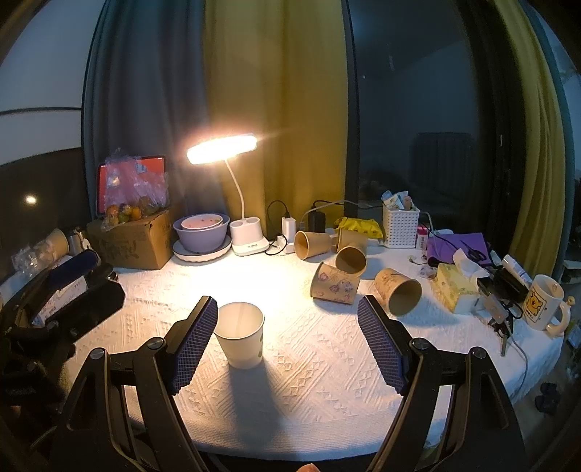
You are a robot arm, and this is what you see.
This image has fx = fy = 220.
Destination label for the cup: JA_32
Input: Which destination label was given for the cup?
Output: JA_32
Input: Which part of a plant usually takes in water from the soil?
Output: The roots
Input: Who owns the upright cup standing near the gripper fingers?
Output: Can't tell from the photo.
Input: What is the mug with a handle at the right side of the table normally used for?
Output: It is normally used for drinking hot drinks such as coffee or tea.
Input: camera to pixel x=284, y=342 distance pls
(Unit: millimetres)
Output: I'd estimate 326 millimeters.
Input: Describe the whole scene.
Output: A black gripper reaches over a white table in a room with dark windows and blue and yellow curtains. Several tan cups lie on their sides on the table, along with a lit lamp, a white basket, a brown box and other small items. One pale cup stands upright in front of the gripper.
